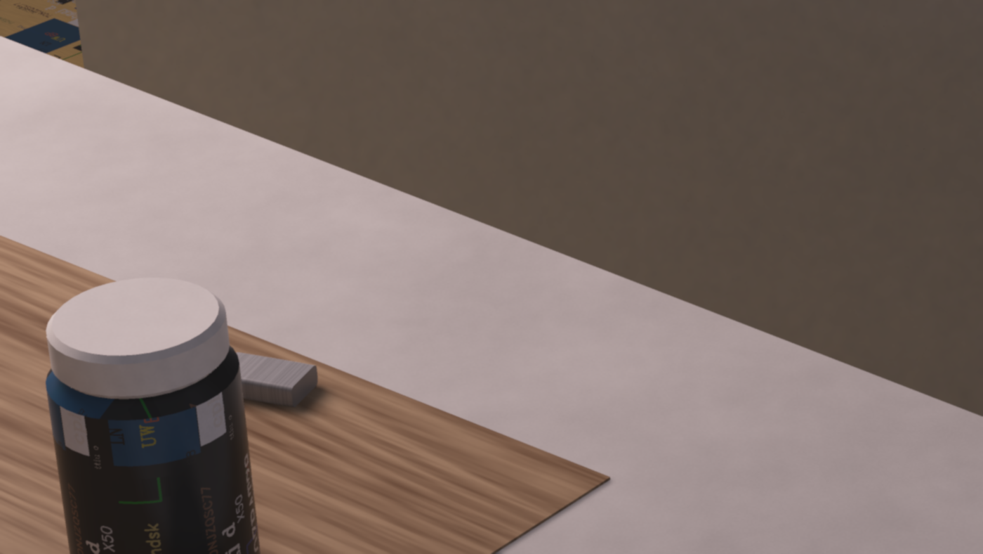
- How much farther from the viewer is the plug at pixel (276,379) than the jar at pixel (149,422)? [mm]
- Just about 160 mm.
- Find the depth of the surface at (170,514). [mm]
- The camera is 957 mm from the surface at (170,514).
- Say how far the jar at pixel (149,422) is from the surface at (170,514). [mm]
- Looks like 33 mm.
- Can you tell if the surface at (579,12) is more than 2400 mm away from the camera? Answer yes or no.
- no
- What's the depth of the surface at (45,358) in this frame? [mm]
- Its depth is about 1146 mm.
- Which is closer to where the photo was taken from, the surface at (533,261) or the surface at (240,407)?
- The surface at (240,407), by the look of it.
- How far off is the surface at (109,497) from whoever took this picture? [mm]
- Maybe 956 mm.
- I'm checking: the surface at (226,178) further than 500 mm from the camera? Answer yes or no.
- yes
